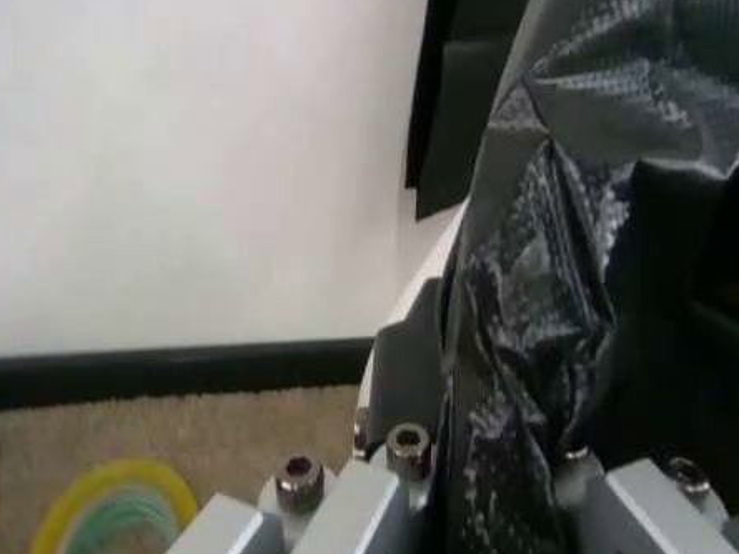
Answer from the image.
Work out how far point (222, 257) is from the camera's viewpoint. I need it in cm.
about 48.1cm

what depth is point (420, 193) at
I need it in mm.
about 432mm

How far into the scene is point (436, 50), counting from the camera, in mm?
about 383mm

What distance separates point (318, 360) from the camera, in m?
about 0.572m

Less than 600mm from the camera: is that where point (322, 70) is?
yes

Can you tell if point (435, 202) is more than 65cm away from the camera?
no

